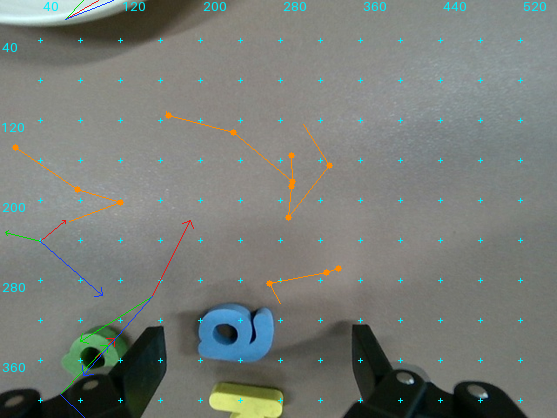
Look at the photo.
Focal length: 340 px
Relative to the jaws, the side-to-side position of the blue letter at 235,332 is 0.4 inches left.
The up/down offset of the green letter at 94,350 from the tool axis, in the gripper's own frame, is 0.3 inches down.
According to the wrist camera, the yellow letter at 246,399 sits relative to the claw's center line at 0.9 inches down.
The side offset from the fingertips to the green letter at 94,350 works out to 3.1 inches left.
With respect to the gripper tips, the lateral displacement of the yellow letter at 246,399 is 0.2 inches left.
